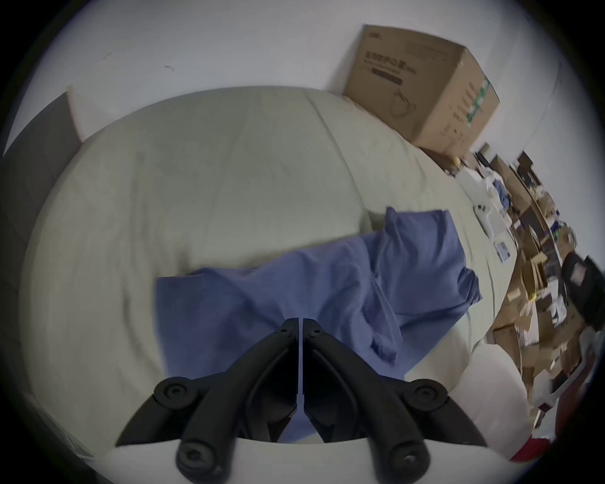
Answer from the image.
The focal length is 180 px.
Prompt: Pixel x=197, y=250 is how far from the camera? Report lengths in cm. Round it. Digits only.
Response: 18

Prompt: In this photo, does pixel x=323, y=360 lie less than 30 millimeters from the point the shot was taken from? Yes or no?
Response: No

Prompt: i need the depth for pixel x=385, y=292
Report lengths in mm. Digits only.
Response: 188

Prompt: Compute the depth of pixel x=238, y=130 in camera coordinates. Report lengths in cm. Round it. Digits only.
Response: 33

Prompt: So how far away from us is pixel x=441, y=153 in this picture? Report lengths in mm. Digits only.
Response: 609

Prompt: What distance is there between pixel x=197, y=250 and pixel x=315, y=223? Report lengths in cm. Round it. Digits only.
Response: 15

